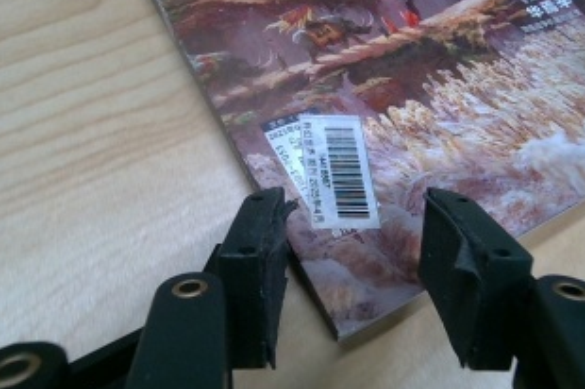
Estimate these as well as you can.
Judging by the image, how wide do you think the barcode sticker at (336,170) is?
0.6 inches
